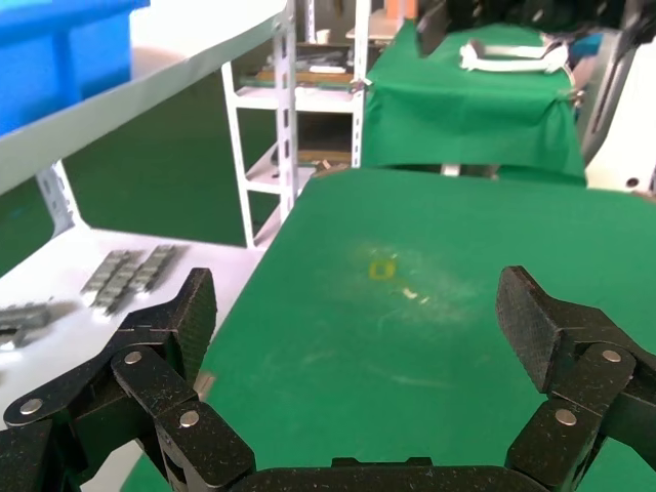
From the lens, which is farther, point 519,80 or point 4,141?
point 519,80

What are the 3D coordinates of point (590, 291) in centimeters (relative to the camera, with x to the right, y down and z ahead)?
(31.7, 5.5, 53.7)

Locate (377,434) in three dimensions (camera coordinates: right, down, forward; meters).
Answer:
(0.043, 0.163, 0.383)

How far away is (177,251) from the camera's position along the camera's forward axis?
783 millimetres

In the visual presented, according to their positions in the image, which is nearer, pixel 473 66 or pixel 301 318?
pixel 301 318

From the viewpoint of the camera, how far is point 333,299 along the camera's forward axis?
0.519m

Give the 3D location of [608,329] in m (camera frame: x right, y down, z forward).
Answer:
(0.074, 0.022, 0.117)

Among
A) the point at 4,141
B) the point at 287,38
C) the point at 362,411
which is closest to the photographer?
the point at 4,141

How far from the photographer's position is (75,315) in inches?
25.65

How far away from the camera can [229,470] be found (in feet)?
0.247

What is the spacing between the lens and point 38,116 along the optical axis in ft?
0.779

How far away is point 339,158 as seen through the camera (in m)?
1.767

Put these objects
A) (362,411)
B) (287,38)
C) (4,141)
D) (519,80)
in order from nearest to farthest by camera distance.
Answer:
(4,141)
(362,411)
(287,38)
(519,80)

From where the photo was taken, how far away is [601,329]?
117 millimetres

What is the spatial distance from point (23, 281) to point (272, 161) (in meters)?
1.245

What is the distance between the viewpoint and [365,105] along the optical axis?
1.314 metres

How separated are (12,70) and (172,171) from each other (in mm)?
2440

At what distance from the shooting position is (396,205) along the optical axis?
2.266 feet

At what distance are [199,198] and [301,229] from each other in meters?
1.779

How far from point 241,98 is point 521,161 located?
914 millimetres

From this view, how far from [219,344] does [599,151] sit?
1.789m

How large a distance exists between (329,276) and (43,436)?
18.62 inches

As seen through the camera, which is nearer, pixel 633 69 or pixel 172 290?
pixel 172 290
